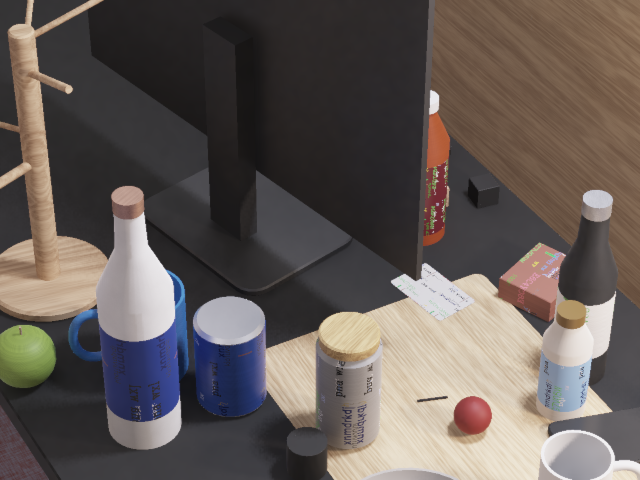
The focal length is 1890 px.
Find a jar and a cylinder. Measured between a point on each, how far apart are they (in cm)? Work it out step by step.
Jar: pixel (348, 380), depth ≈ 187.0 cm
Cylinder: pixel (307, 453), depth ≈ 188.1 cm
Offset across the image ≈ 8.4 cm
Depth offset = 188.1 − 187.0 = 1.1 cm
Straight-line distance = √(offset across the image² + depth offset²) = √(8.4² + 1.1²) = 8.5 cm
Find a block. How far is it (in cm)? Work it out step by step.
Location: (483, 190)
Opposite edges: (468, 194), (499, 186)
Apparent size = √((499 − 468)² + (194 − 186)²) = 32 px
Actual size ≈ 4.0 cm
Depth = focal length × actual size ÷ apparent size = 1890 × 4.0 ÷ 32 = 236.2 cm
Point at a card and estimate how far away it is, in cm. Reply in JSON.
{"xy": [434, 293], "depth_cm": 212.8}
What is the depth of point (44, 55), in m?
2.502
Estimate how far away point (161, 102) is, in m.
2.242
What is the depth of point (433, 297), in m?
2.123
